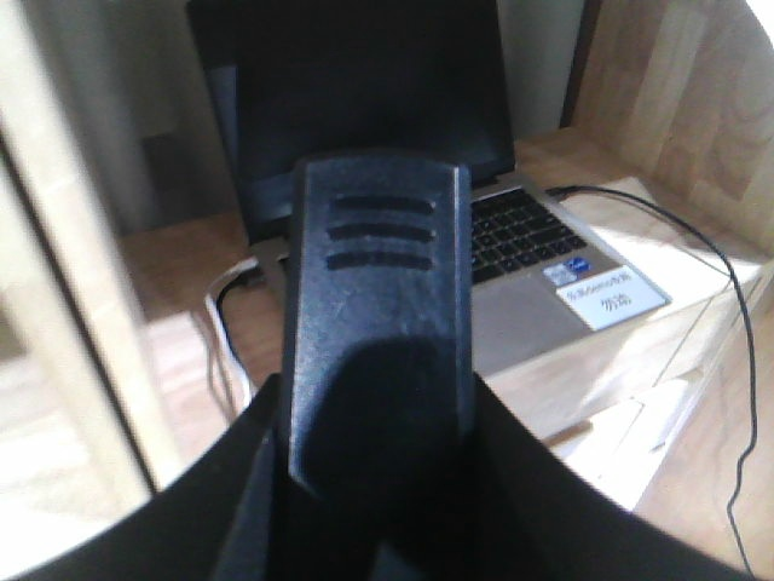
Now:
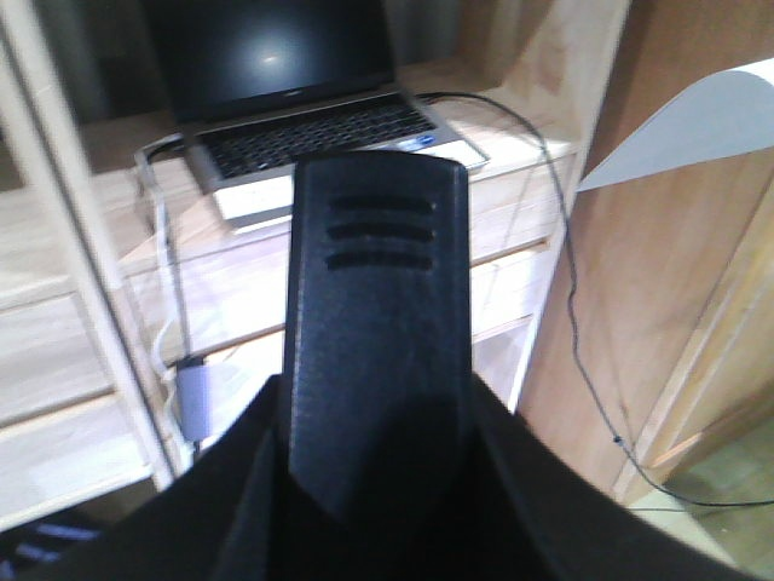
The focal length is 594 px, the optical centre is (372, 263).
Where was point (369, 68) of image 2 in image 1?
[484, 156]
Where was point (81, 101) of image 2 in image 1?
[124, 200]
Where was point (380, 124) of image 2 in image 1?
[510, 239]
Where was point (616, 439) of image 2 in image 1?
out of view
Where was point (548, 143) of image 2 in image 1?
[734, 266]
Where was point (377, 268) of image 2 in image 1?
moved
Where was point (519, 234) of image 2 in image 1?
[675, 367]
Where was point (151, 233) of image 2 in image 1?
hidden
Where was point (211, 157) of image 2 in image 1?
hidden
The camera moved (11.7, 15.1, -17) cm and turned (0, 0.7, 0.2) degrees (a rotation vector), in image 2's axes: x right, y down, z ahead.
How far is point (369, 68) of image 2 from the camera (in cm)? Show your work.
Match in image 1: (484, 156)
Lens distortion: small
Corrected for the turn = (484, 156) rotated by (0, -0.7, -0.2) degrees = (476, 156)
Disparity in x = 476 - 369 = 107 px
Pixels from centre = 476 - 372 = 104 px
Depth = (focal length * move right - pixels from centre * move ahead) / disparity = (594 * 11.7 - 104 * (-17)) / 107 = (6949.8 - (-1768)) / 107 = 8717.8 / 107 = 81.5 cm
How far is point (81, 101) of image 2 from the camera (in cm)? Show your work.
Match in image 1: (124, 200)
Lens distortion: small
Corrected for the turn = (124, 200) rotated by (0, -0.7, -0.2) degrees = (115, 201)
Disparity in y = 201 - 101 = 100 px
Pixels from centre = 201 - 263 = -62 px
Depth = (focal length * move down - pixels from centre * move ahead) / disparity = (594 * 15.1 - (-62) * (-17)) / 100 = (8969.4 - 1054) / 100 = 7915.4 / 100 = 79.2 cm
